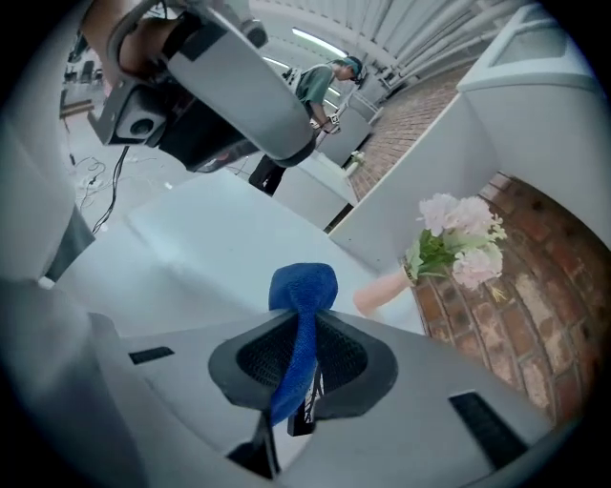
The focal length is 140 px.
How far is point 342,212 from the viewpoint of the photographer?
103.2 centimetres

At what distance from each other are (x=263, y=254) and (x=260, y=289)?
0.217 ft

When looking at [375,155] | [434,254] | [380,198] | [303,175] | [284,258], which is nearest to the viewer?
[434,254]

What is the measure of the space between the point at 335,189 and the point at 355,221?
24.54 inches

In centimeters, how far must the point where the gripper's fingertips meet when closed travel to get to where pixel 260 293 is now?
11.6

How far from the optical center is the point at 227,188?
0.32 metres

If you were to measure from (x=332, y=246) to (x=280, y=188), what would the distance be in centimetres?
72.0

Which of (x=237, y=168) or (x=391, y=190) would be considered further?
(x=237, y=168)

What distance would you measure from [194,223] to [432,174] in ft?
1.65

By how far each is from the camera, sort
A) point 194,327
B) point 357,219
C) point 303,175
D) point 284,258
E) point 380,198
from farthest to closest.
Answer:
point 303,175 > point 357,219 > point 380,198 > point 284,258 > point 194,327

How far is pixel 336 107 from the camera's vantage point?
5.363ft

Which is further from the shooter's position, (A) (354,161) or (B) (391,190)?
(A) (354,161)

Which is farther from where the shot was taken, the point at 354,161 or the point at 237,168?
the point at 237,168

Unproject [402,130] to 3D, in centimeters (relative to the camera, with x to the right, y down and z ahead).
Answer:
(86.2, -99.9, 97.4)

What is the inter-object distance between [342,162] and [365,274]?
214.4 cm

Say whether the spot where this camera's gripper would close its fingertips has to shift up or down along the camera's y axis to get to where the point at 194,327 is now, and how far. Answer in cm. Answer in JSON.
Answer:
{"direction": "down", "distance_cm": 4.6}

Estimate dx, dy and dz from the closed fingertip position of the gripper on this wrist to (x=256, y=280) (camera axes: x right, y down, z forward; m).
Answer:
(-0.069, 0.007, 0.105)

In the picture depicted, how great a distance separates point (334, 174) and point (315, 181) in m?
0.46

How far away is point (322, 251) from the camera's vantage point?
0.36 m

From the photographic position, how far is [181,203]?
0.22m

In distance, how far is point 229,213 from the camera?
10.61 inches

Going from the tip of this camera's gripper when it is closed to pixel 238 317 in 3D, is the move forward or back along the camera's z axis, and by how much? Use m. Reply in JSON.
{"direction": "forward", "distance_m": 0.056}

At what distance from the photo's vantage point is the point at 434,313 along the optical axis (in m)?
0.29

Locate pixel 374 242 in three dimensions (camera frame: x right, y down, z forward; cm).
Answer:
(19.9, 0.4, 39.9)

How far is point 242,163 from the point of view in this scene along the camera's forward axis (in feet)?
5.96

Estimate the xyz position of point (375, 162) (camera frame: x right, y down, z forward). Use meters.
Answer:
(0.637, -0.723, 1.167)

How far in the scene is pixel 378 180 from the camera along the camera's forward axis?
38.28 inches
